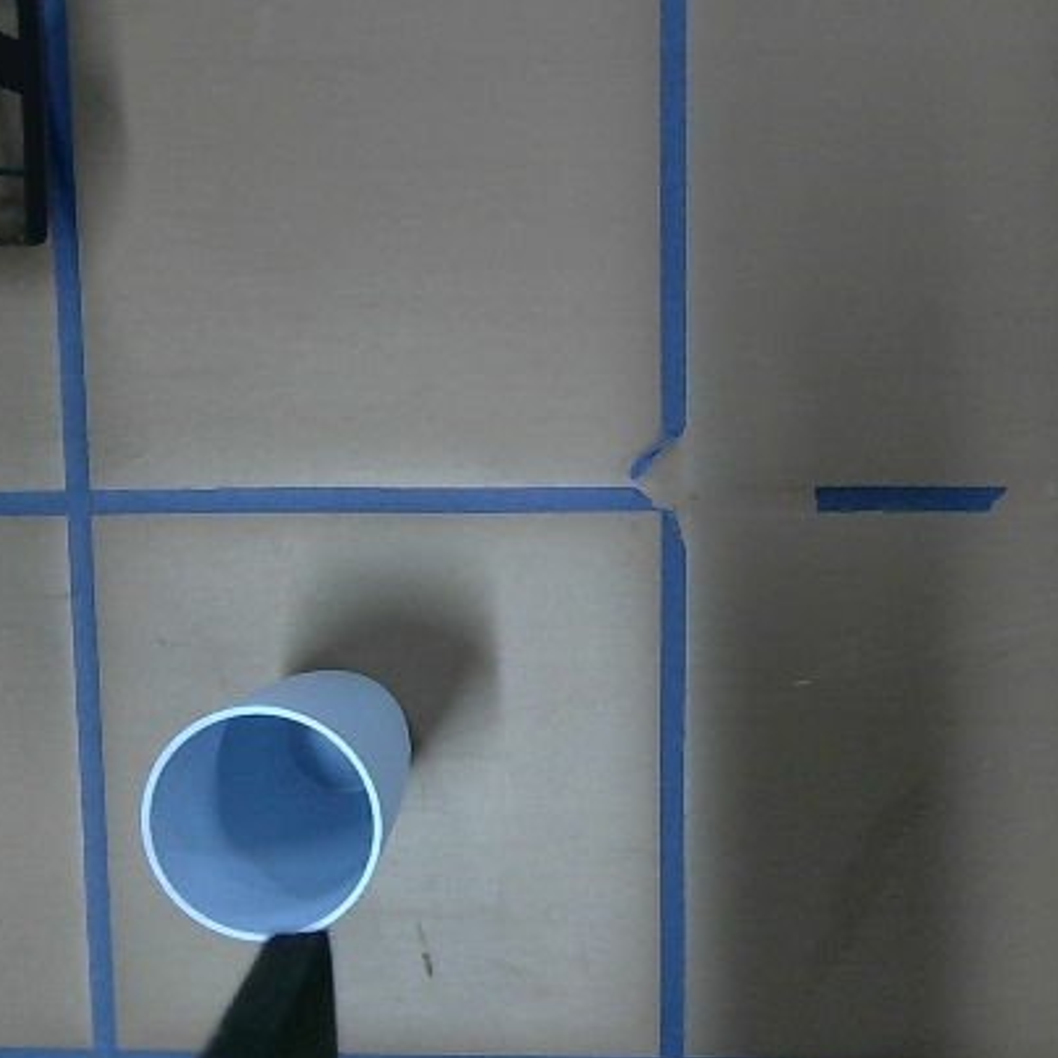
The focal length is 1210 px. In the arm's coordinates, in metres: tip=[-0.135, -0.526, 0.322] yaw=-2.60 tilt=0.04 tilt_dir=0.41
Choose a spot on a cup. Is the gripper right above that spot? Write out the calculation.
Cup: pixel (271, 807)
Going straight down, the gripper lands at: (679, 567)
Error right in the image ~ -0.159 m
Error up in the image ~ -0.089 m
Image right, in the arm's axes = (cos(yaw), sin(yaw)) = (cos(-2.60), sin(-2.60)) = (-0.857, -0.516)
Image up, in the arm's axes = (-sin(yaw), cos(yaw)) = (0.516, -0.857)
Move = error right * image right + error up * image up = -0.159 * (-0.857, -0.516) + (-0.089) * (0.516, -0.857) = (0.090, 0.158) m
Target = tip + move = (-0.135, -0.526) + (0.090, 0.158) = (-0.045, -0.368) m
Length of the move = sqrt(0.090**2 + 0.158**2) = 0.182 m
Lined up (within 0.02 m)? 0.182 >= 0.02, so no
